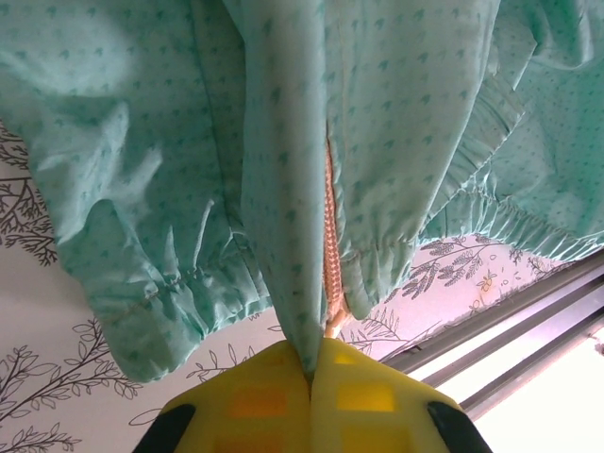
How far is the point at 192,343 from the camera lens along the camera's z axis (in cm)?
10.8

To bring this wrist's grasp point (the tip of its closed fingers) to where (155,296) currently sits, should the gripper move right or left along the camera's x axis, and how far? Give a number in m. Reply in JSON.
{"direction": "left", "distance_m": 0.044}

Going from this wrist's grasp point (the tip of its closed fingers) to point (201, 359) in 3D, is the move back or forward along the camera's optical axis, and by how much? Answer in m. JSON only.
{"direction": "forward", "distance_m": 0.042}

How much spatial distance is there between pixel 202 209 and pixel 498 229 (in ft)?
0.541

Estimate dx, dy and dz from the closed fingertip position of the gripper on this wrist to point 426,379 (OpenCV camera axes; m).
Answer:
(0.066, 0.051, 0.110)

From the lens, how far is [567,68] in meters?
0.184

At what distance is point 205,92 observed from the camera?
117mm

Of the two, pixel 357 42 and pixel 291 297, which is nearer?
pixel 291 297

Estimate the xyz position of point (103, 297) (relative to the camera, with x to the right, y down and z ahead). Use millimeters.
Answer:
(-53, 18, 96)

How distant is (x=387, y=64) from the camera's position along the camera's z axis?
0.117m

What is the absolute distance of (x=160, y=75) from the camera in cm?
10.9

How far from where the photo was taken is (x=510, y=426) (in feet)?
0.842

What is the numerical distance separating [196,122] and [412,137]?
7.3cm

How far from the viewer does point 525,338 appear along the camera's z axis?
0.254m

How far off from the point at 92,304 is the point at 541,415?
324mm

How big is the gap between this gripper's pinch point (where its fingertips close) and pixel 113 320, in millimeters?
53

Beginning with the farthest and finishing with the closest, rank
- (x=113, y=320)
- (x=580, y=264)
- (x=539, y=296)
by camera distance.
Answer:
(x=580, y=264)
(x=539, y=296)
(x=113, y=320)

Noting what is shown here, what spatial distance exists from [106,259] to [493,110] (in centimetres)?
16.2

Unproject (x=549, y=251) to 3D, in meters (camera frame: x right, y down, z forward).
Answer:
(0.143, 0.014, 0.213)

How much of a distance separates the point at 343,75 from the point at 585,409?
0.373m

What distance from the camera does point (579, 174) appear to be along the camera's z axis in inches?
7.92

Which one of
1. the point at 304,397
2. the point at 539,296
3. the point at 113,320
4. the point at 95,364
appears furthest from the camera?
the point at 539,296

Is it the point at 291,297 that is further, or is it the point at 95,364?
the point at 95,364

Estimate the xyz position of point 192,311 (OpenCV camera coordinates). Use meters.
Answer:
(-0.036, 0.027, 0.116)

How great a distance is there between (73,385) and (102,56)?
10.0 centimetres

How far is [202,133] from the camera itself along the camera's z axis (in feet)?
0.399
